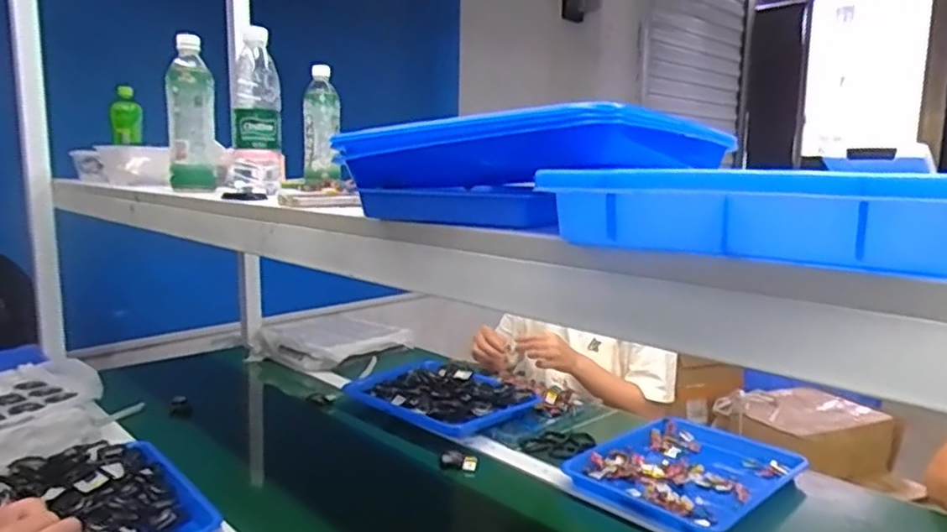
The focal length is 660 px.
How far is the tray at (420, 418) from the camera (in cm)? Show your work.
Edge pixels: (341, 389), (541, 402)
Physical size ~ 39.2 cm
Apparent size = sqrt((541 - 341)**2 + (402 - 389)**2) = 200 px
Distance from the camera = focal length * physical size / apparent size = 660 * 39.2 / 200 = 129.4 cm
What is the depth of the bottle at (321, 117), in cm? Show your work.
Edge pixels: (321, 63), (322, 182)
Physical size ~ 21.2 cm
Apparent size = sqrt((322 - 321)**2 + (182 - 63)**2) = 119 px
Distance from the camera = focal length * physical size / apparent size = 660 * 21.2 / 119 = 117.6 cm
